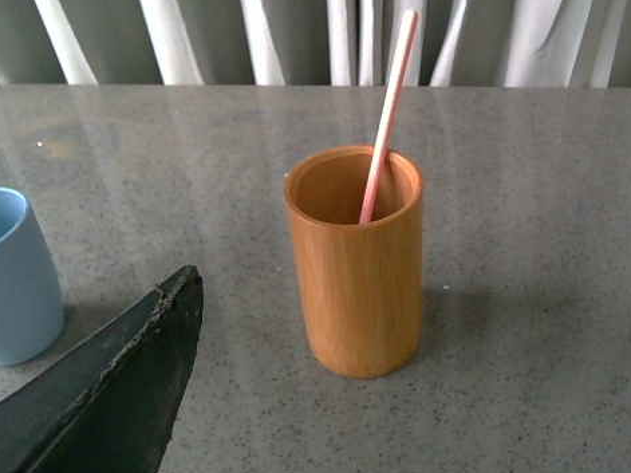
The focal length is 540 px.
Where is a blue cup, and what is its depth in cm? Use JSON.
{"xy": [6, 290], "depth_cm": 32.0}
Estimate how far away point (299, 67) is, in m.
0.72
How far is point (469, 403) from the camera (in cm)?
32.8
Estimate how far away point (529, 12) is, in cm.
63.2
